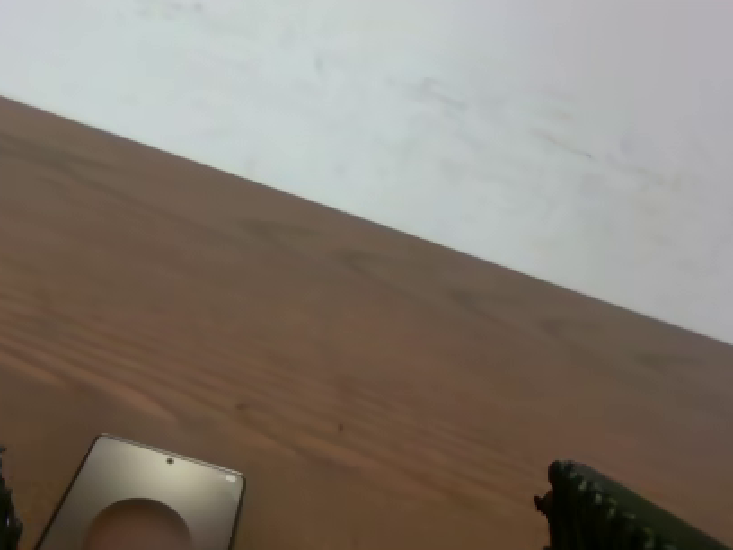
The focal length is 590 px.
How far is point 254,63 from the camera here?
0.555 metres

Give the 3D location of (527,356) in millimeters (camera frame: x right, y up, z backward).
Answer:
(134, -70, -513)

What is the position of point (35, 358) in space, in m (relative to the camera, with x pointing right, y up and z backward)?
(-0.182, -0.046, -0.299)

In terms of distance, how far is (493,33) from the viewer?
1.807 feet

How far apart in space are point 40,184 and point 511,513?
0.420 meters

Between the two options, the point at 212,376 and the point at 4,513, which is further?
the point at 212,376

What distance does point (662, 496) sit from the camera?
41.9 centimetres

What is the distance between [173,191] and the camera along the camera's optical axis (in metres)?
0.523

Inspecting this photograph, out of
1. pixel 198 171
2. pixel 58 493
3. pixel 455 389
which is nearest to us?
pixel 58 493

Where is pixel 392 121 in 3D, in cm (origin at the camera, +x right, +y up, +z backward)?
(2.4, 15.1, -58.5)

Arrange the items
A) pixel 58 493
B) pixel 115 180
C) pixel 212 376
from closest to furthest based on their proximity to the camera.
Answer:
pixel 58 493 < pixel 212 376 < pixel 115 180

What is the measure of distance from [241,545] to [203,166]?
425mm

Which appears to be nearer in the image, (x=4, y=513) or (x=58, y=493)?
(x=4, y=513)

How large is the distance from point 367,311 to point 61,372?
244 mm

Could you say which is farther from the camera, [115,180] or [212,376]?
[115,180]

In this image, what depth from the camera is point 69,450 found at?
26.2 centimetres

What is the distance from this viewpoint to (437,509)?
326mm

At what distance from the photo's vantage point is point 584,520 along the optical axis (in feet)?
0.285

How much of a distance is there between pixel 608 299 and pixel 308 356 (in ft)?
1.396

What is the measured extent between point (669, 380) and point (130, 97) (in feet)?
1.926

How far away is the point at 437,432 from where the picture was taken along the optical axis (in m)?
0.383

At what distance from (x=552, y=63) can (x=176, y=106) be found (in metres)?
0.361

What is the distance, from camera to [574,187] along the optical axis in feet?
2.048
